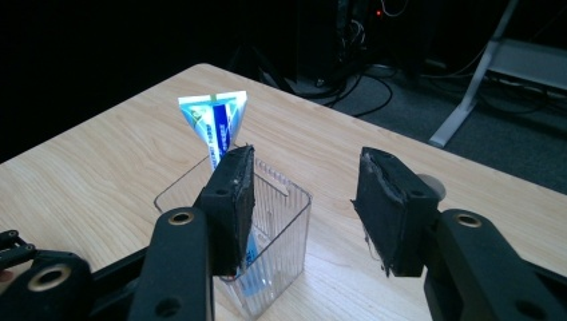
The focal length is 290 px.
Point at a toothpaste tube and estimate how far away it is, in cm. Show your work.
Pixel: (213, 111)
Edge pixels: (196, 133), (245, 107)
Span in the image = sqrt((245 - 196)^2 + (133 - 107)^2) = 55 px
Physical span: about 4.7 cm
Distance = focal length * physical span / span in the image = 290 * 4.7 / 55 = 24.8 cm
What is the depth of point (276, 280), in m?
0.254
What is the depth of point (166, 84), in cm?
60.5
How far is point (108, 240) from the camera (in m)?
0.345
